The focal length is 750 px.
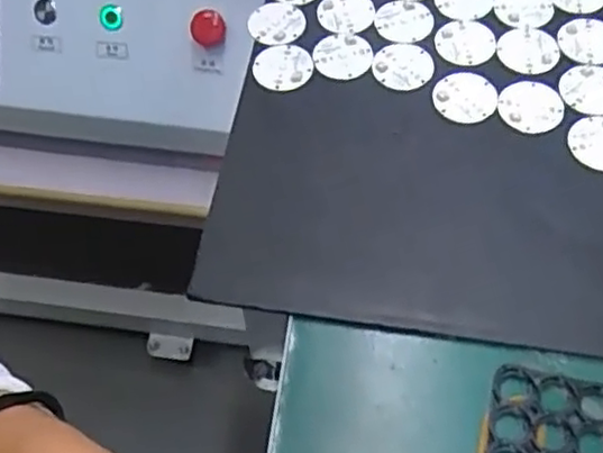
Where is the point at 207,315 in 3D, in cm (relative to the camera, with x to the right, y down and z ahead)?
(-12.8, 12.0, 101.1)

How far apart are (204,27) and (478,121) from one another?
0.266 meters

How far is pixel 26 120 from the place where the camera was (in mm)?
683

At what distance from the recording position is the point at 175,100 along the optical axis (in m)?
0.650

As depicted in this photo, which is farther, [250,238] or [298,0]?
[298,0]

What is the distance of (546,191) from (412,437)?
0.166 metres

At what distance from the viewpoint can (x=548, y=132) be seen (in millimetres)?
457

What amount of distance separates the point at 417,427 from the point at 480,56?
24.6cm

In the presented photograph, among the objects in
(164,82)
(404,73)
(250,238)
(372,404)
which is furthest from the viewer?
(164,82)

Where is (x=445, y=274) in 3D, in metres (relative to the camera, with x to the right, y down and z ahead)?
(0.080, 0.027, 0.417)

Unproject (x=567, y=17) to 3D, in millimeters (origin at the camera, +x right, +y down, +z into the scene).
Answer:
(178, -140, 501)

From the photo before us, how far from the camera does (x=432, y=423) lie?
37.3 cm

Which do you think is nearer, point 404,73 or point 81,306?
point 404,73

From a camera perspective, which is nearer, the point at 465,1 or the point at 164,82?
the point at 465,1

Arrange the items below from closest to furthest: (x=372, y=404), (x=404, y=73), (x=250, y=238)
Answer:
(x=372, y=404) < (x=250, y=238) < (x=404, y=73)

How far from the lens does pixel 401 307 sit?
1.329ft

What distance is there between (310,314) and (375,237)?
0.060 m

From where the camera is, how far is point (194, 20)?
611mm

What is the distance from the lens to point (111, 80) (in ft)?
2.146

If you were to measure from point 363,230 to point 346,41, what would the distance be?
145mm

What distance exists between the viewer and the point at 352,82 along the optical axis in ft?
1.592

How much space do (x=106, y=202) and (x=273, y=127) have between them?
320 mm

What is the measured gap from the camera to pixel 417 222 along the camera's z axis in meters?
0.434
